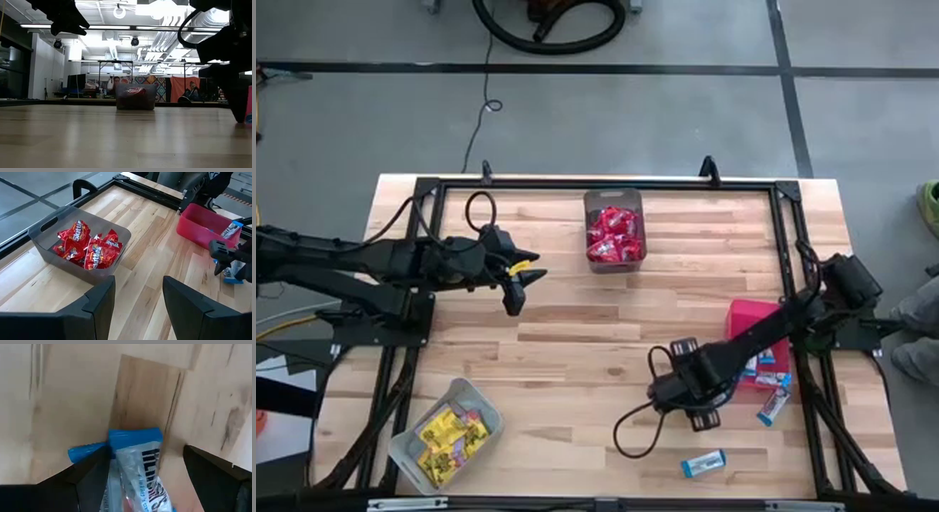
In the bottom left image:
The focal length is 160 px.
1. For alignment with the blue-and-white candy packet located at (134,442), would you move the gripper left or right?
left
